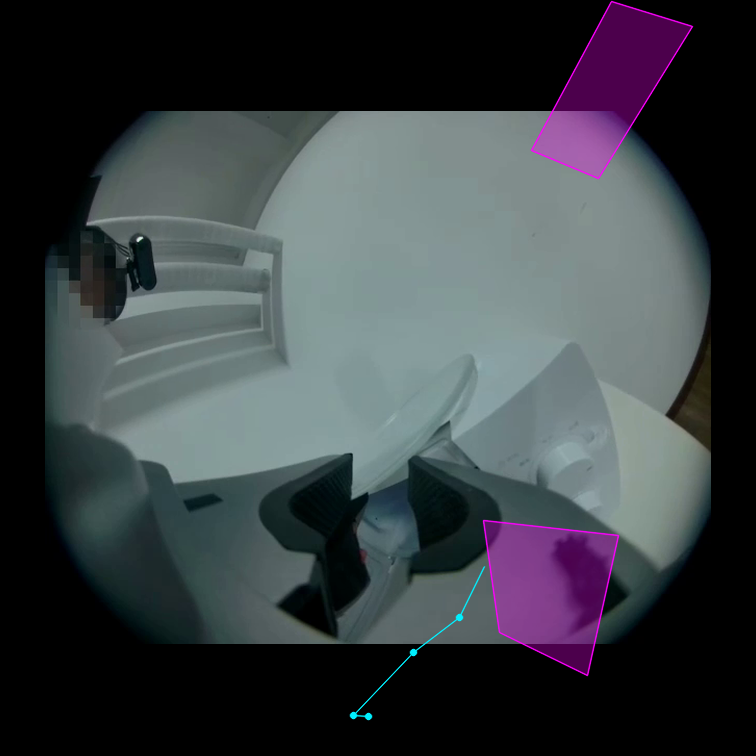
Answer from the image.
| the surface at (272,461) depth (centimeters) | 46 |
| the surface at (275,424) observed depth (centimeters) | 56 |
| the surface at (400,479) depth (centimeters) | 16 |
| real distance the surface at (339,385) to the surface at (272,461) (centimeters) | 39 |
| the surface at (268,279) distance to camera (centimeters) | 69 |
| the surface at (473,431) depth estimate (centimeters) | 8 |
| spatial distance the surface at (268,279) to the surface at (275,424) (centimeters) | 79 |
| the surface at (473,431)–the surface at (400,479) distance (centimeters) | 12 |
